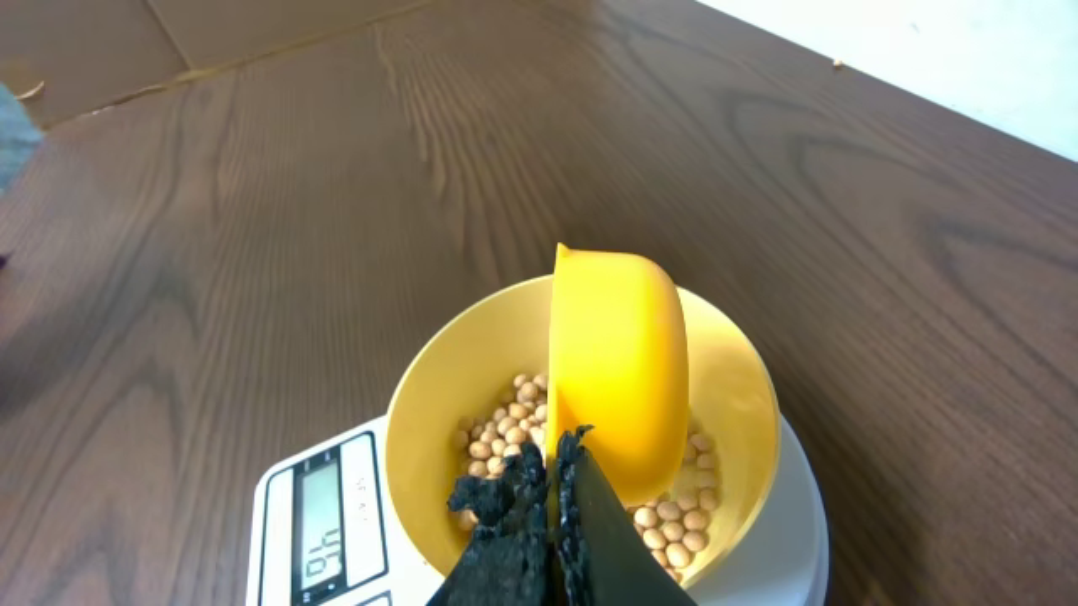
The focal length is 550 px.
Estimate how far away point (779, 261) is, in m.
0.31
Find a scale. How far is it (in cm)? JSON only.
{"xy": [334, 556], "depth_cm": 21.6}
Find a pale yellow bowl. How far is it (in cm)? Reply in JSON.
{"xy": [489, 347], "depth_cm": 21.1}
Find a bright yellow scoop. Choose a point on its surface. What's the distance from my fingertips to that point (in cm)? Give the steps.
Where the fingertips would meet: pixel (532, 500), depth ≈ 9.5 cm
Bright yellow scoop: pixel (619, 354), depth ≈ 10.8 cm
Forward = object depth - fingertip depth = 10.8 - 9.5 = 1.3 cm
Right of the fingertips ≈ 1.7 cm
Down from the fingertips ≈ -2.4 cm
Distance = sqrt(forward^2 + right^2 + down^2) = sqrt(1.3^2 + 1.7^2 + (-2.4)^2) = 3.2 cm
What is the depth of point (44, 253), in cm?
48.5
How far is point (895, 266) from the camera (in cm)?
28.8
